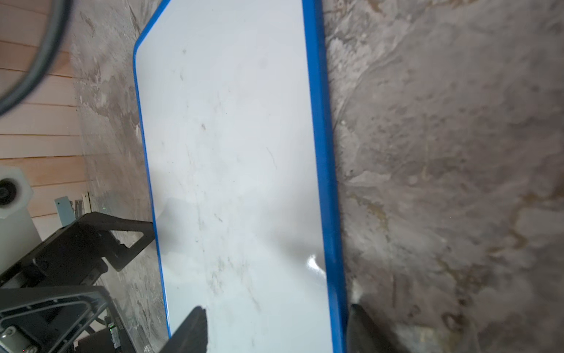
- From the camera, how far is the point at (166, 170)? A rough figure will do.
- 9 in
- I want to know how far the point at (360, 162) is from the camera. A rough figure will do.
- 4 in
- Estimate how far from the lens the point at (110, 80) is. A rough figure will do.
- 13 in
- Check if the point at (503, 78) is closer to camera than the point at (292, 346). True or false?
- true
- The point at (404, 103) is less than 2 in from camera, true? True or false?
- false
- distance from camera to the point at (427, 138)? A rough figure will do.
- 3 in
